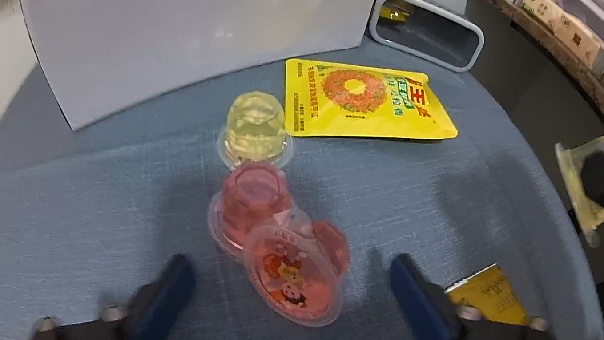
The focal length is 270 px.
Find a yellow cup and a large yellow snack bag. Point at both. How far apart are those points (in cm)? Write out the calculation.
Yellow cup: at (256, 131), depth ≈ 14.2 cm
Large yellow snack bag: at (360, 105), depth ≈ 18.3 cm
Offset across the image ≈ 7.2 cm
Depth offset = 18.3 - 14.2 = 4.1 cm
Total distance = √(offset across the image² + depth offset²) = √(7.2² + 4.1²) = 8.3 cm
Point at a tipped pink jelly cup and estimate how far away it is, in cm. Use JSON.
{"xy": [294, 278], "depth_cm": 9.8}
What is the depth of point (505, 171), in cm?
19.0
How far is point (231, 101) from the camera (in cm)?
18.6
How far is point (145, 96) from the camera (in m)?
0.175
